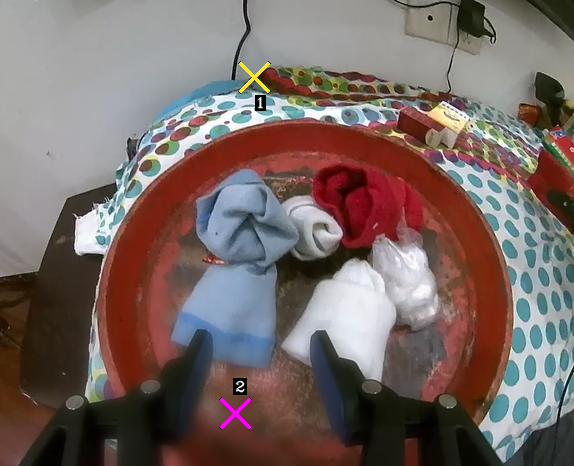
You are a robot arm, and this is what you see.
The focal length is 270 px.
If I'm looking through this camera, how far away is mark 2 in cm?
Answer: 14.4 cm.
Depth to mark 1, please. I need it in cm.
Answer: 34.3 cm.
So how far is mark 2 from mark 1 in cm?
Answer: 40.5 cm.
